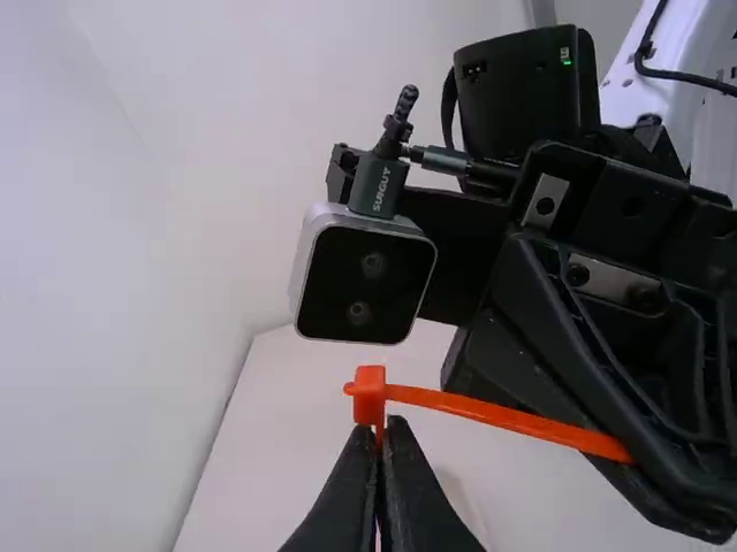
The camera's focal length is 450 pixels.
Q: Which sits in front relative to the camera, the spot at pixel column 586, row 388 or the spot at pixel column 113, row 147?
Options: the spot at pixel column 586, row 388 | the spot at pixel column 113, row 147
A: the spot at pixel column 586, row 388
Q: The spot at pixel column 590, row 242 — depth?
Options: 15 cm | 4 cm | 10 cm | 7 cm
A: 15 cm
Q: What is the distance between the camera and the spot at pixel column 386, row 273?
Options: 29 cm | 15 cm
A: 15 cm
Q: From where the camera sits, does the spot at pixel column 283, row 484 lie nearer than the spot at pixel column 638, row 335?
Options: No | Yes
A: No
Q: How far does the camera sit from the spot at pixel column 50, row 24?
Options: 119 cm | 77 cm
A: 77 cm
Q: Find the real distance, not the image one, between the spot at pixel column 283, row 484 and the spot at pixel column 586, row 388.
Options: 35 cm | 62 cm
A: 62 cm
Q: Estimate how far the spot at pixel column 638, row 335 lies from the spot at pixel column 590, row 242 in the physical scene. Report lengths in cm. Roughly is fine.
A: 3 cm.
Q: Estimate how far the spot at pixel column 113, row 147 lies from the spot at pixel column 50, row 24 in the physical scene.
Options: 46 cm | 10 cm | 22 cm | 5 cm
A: 22 cm
